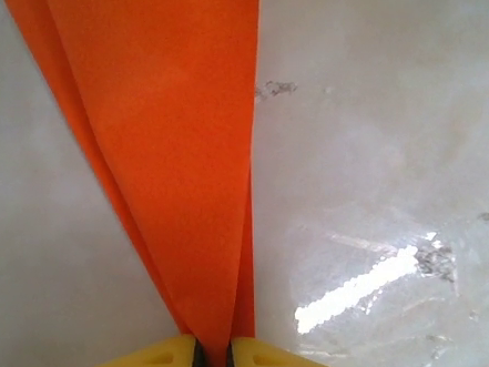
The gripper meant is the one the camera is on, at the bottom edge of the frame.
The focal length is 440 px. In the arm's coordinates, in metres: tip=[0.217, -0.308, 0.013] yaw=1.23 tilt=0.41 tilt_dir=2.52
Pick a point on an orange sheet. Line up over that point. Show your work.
Orange sheet: pixel (135, 18)
Going straight down, the gripper lands at: (214, 358)
Offset right in the picture ≈ -0.016 m
Offset up in the picture ≈ 0.070 m
Picture right, in the arm's axes = (cos(yaw), sin(yaw)) = (cos(1.23), sin(1.23)) = (0.334, 0.942)
Picture up, in the arm's axes = (-sin(yaw), cos(yaw)) = (-0.942, 0.334)
Move = offset right · picture right + offset up · picture up = -0.016 · (0.334, 0.942) + 0.070 · (-0.942, 0.334) = (-0.071, 0.008) m
New position = tip + move = (0.217, -0.308) + (-0.071, 0.008) = (0.146, -0.300) m
Distance to move = √((-0.071)² + 0.008²) = 0.071 m
Lined up to begin with (within 0.02 m)? 0.071 ≥ 0.02, so no
